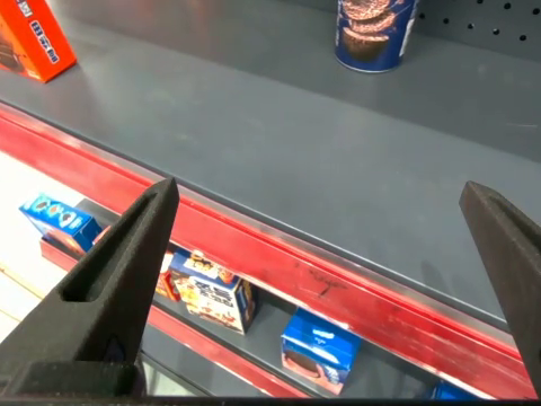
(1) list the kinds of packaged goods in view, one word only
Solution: Snacks
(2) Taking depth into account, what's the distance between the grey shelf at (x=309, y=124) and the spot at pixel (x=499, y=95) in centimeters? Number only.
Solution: 20.1
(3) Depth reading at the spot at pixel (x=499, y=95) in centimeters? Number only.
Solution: 35.5
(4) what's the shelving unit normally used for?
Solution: It's used to hold and display products, like in a store.
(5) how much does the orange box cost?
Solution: Can't tell from the photo.
